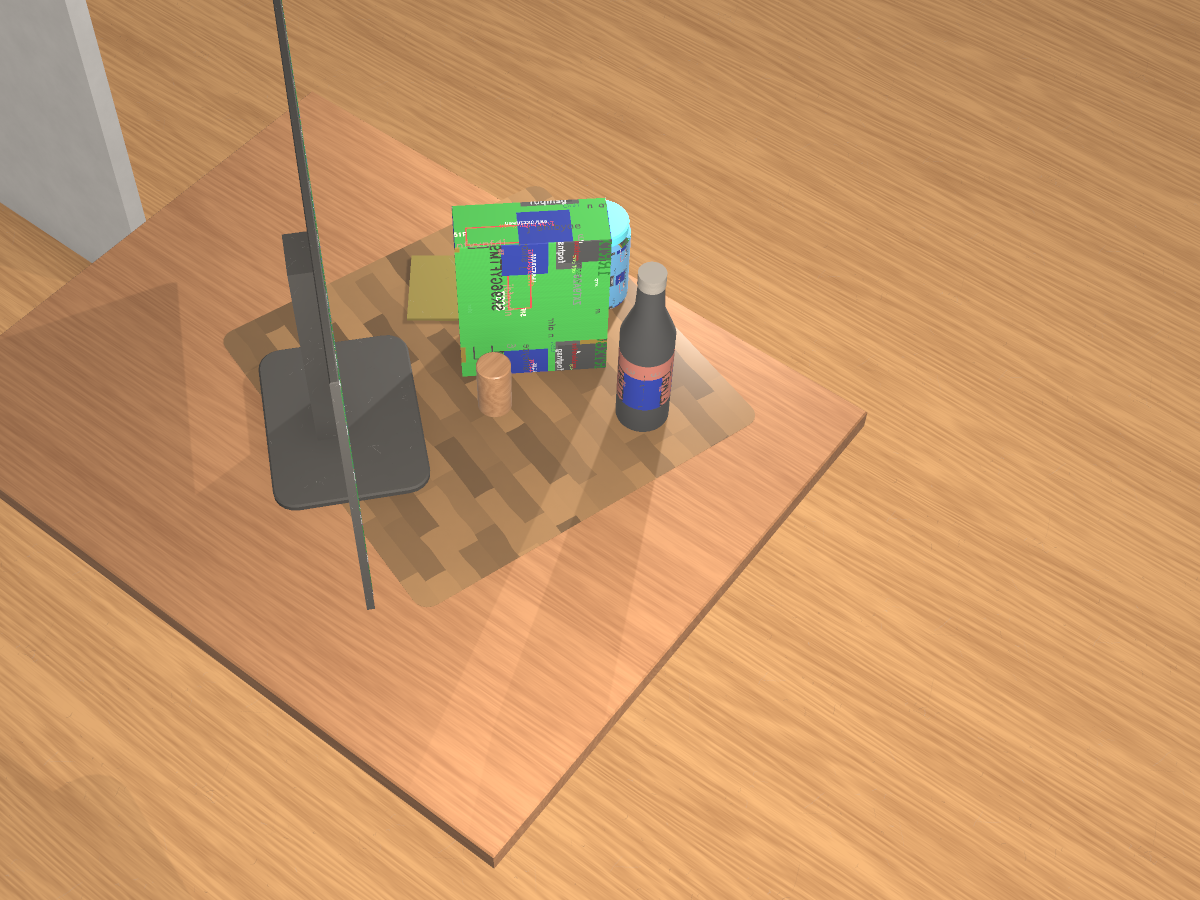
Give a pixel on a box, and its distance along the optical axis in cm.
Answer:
(533, 283), 180.6 cm

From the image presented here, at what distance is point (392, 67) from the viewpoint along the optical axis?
3.37 m

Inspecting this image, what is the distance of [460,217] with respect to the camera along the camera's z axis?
5.824ft

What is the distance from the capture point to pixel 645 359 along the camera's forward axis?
70.08 inches

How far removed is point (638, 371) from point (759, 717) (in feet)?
3.00

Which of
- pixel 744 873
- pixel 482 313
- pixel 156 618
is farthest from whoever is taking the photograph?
pixel 156 618

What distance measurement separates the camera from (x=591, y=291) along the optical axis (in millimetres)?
1826

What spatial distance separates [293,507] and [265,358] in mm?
208

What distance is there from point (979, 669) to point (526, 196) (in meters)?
1.07

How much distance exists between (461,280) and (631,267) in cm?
130.7

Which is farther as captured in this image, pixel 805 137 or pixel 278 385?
pixel 805 137

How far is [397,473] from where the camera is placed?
1830mm

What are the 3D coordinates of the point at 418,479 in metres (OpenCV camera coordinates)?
(-0.196, 0.032, 1.826)

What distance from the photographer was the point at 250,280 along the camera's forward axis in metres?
2.00

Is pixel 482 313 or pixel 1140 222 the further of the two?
pixel 1140 222

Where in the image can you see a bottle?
(646, 354)

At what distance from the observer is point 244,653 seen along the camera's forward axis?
67.21 inches

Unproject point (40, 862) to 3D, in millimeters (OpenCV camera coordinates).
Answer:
(-789, 581, 2382)

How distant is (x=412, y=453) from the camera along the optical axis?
1846mm
